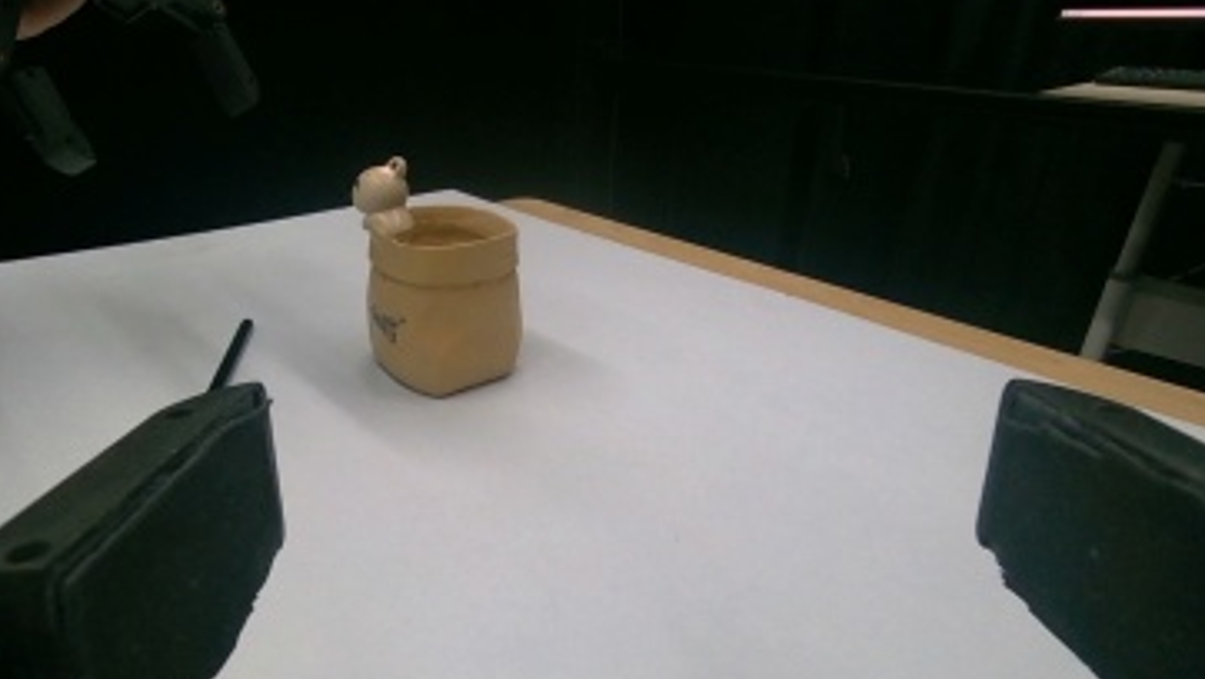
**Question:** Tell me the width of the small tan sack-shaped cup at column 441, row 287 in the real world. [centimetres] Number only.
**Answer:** 7.1

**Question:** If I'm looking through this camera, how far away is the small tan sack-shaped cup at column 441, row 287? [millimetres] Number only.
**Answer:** 331

